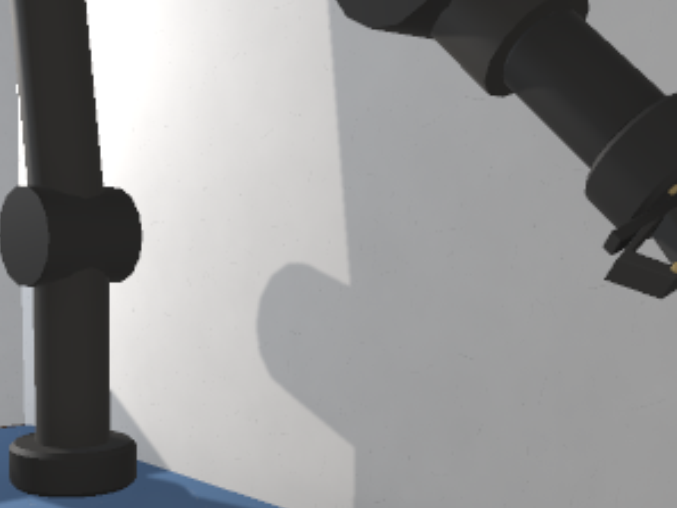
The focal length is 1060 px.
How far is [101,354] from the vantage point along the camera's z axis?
2.661ft

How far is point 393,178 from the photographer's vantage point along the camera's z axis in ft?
2.274

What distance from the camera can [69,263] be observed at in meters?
0.782

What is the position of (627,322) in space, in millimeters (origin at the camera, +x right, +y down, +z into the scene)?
(152, 37, 577)

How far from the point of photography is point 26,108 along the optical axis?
803mm

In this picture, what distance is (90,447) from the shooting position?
80.2cm

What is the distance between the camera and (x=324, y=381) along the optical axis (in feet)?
2.430

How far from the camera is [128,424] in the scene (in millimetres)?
918

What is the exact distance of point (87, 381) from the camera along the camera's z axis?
801mm

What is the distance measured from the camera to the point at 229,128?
2.656 ft
